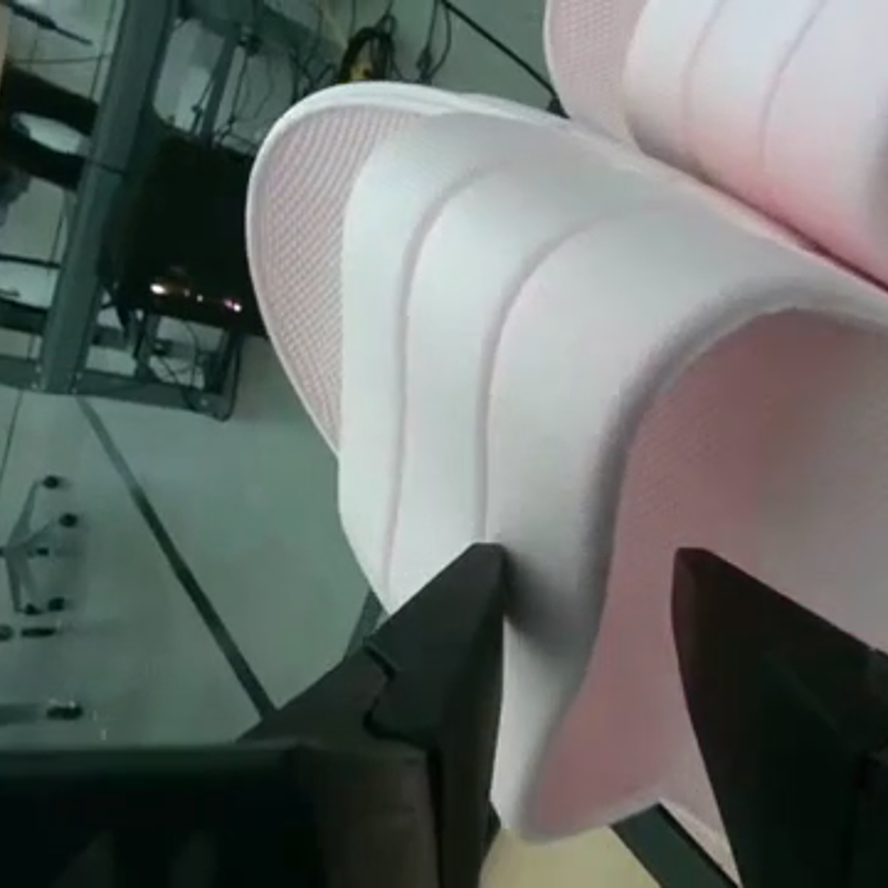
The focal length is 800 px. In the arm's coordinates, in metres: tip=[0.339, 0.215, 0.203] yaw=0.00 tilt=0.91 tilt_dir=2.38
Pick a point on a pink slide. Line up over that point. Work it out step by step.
Pink slide: at (610, 386)
Spot straight below the gripper: (600, 591)
Error right in the image ~ 0.018 m
Error up in the image ~ 0.021 m
Image right, in the arm's axes = (cos(yaw), sin(yaw)) = (cos(0.00), sin(0.00)) = (1.000, 0.000)
Image up, in the arm's axes = (-sin(yaw), cos(yaw)) = (0.000, 1.000)
Move = error right * image right + error up * image up = 0.018 * (1.000, 0.000) + 0.021 * (0.000, 1.000) = (0.018, 0.021) m
Goal = tip + move = (0.339, 0.215) + (0.018, 0.021) = (0.357, 0.236) m
Length of the move = sqrt(0.018**2 + 0.021**2) = 0.028 m
Already lined up (within 0.02 m)? 0.028 >= 0.02, so no
